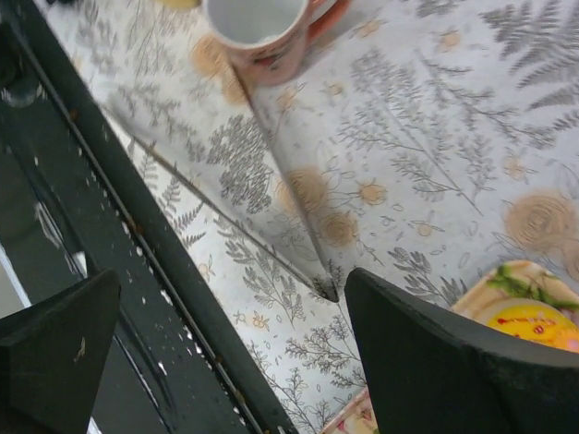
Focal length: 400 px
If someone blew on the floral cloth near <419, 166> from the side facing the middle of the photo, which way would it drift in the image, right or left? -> right
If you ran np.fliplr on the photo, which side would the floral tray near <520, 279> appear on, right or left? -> left
